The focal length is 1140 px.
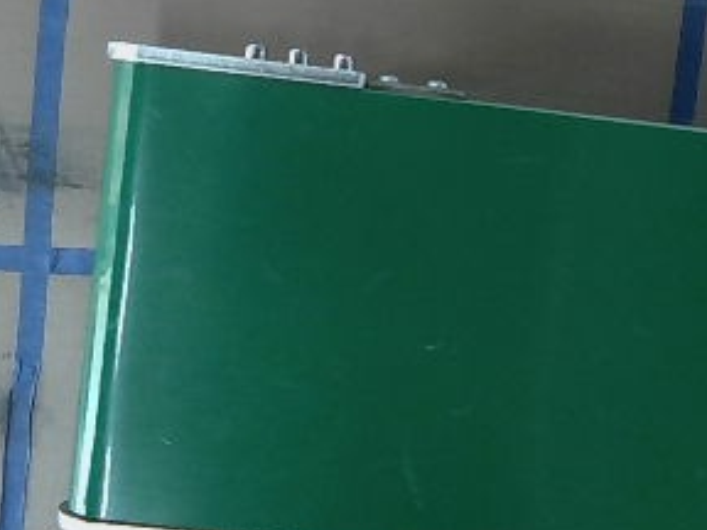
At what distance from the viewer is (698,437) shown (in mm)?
389

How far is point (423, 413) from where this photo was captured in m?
0.378

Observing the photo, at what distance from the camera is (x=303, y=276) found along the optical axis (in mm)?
369

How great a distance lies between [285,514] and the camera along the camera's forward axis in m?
0.376

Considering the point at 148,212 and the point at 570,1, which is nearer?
the point at 148,212

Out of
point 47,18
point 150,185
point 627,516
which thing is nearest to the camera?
point 150,185

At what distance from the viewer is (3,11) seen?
0.413 m

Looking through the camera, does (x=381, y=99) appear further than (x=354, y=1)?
No

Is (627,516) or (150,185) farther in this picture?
(627,516)

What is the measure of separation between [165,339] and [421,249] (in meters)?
0.088

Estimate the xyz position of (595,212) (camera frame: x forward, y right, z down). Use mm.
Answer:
(377, 79, -17)

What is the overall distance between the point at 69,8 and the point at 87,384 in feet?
0.473

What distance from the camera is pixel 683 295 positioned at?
38.4cm

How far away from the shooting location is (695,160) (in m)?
0.378

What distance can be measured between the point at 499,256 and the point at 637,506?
0.096 metres

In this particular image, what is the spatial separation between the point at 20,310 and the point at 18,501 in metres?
0.075

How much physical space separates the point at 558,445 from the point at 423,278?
7.2 centimetres

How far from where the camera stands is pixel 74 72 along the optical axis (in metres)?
0.419

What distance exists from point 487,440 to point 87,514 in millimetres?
133

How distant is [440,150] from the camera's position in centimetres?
36.8

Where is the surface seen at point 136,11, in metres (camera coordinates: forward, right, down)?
(0.418, -0.082, -0.095)

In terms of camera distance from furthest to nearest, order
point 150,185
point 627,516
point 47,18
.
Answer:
1. point 47,18
2. point 627,516
3. point 150,185

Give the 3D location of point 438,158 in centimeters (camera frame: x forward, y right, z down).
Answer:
(36.8, 2.7, -3.5)
